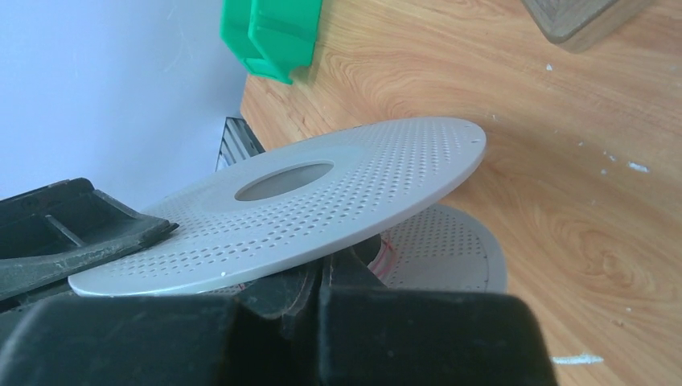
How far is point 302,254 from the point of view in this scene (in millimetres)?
91

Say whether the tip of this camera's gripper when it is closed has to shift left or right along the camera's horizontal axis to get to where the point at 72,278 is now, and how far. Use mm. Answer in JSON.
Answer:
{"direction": "left", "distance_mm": 90}

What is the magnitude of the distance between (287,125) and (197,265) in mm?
373

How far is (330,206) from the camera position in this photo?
115mm

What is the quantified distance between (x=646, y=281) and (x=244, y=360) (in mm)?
195

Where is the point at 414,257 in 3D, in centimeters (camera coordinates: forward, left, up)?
(17.2, -3.8, -3.3)

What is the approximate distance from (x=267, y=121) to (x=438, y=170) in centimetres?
42.7

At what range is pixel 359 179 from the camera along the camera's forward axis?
132 millimetres

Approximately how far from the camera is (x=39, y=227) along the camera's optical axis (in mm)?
163

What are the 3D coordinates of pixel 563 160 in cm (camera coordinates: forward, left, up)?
(18.7, -12.3, 1.7)

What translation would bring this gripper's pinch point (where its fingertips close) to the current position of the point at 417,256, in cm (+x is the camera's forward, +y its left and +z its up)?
(2.3, -4.6, -1.5)

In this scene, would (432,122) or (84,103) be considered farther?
(84,103)

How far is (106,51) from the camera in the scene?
0.50m

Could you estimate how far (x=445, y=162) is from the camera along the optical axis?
121 millimetres

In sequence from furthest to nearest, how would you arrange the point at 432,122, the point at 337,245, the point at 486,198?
the point at 486,198 → the point at 432,122 → the point at 337,245

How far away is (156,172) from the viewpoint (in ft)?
2.12

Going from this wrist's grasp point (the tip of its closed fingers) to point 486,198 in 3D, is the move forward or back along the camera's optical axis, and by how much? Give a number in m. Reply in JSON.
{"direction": "forward", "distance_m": 0.075}

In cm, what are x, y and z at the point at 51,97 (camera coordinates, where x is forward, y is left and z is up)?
(49.9, 41.7, 13.6)

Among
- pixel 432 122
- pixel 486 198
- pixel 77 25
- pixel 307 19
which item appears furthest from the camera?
pixel 77 25

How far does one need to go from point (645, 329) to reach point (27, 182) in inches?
29.59

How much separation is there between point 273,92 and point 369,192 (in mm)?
414

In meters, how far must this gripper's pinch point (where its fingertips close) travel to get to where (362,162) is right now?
0.04

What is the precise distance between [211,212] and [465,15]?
21.3cm

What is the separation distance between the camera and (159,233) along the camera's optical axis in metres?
0.13

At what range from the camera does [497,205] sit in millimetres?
218

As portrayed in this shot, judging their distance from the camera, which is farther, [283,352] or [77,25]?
[77,25]

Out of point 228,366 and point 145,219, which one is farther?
point 145,219
